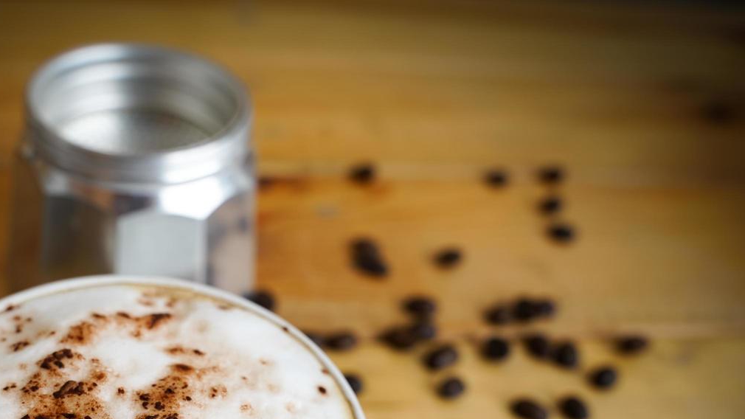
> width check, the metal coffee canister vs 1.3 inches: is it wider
yes
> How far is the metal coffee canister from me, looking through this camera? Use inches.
12 inches
